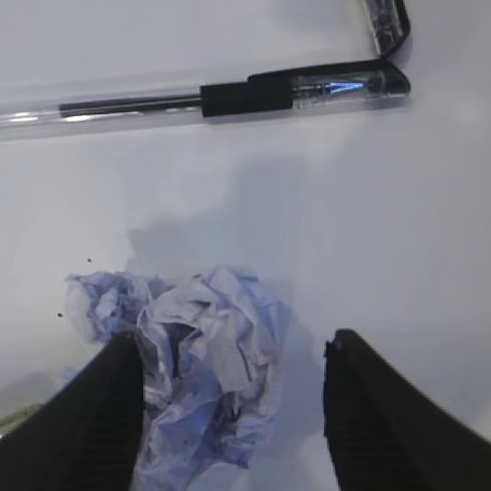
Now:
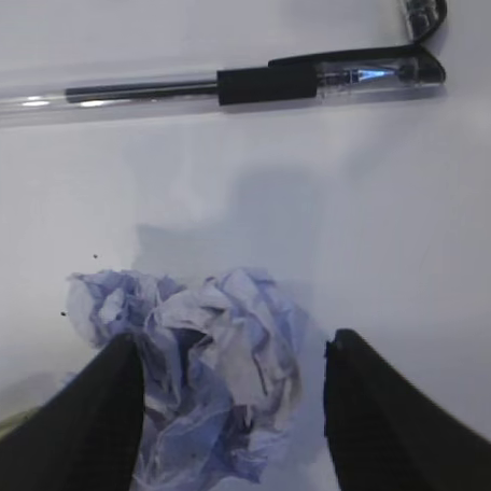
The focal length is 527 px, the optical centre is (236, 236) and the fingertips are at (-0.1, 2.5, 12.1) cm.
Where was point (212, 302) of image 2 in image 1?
[199, 296]
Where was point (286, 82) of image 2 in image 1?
[265, 95]
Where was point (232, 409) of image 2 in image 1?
[220, 398]
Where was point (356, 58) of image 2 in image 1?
[329, 72]
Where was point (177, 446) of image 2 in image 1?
[169, 433]
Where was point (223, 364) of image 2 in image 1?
[211, 354]
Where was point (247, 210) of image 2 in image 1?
[230, 213]
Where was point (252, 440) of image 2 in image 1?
[239, 427]
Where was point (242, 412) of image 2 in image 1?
[230, 401]
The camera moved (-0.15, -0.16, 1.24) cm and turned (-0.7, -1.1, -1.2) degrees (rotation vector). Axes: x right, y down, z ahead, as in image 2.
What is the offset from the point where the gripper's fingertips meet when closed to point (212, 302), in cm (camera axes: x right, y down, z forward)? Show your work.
Match in image 1: (199, 296)
Lens distortion: small
With the camera's turn undone = (199, 296) rotated by (0.7, 1.1, 1.2) degrees = (208, 289)
Shift in y = 289 - 302 = -13 px
Pixels from centre = 289 - 236 = 53 px
Depth = (focal length * move down - pixels from centre * move ahead) / shift = (527 * (-0.16) - 53 * 1.24) / (-13) = (-84.32 - 65.72) / (-13) = -150.04 / (-13) = 11.5 cm
Right of the camera = (x - centre x) * depth / focal length = (212 - 236) * 11.5 / 527 = -0.5 cm
Down from the camera = (y - centre y) * depth / focal length = (302 - 236) * 11.5 / 527 = 1.4 cm
Offset = (right, down, depth) - fingertips = (-0.5, 1.4, 11.5) - (-0.1, 2.5, 12.1) = (-0.4, -1.1, -0.6) cm
Between the fingers? maybe
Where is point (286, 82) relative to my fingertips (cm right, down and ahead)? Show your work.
Match in image 1: (265, 95)
Lens distortion: small
With the camera's turn undone = (265, 95) rotated by (0.7, 1.1, 1.2) degrees = (278, 89)
Shift in x = 278 - 286 = -8 px, too small to triangulate
Estimated depth ~ 15.8 cm
Right of the camera = (x - centre x) * depth / focal length = (286 - 236) * 15.8 / 527 = 1.5 cm
Down from the camera = (y - centre y) * depth / focal length = (82 - 236) * 15.8 / 527 = -4.6 cm
Offset = (right, down, depth) - fingertips = (1.5, -4.6, 15.8) - (-0.1, 2.5, 12.1) = (1.6, -7.1, 3.7) cm
Between the fingers? no
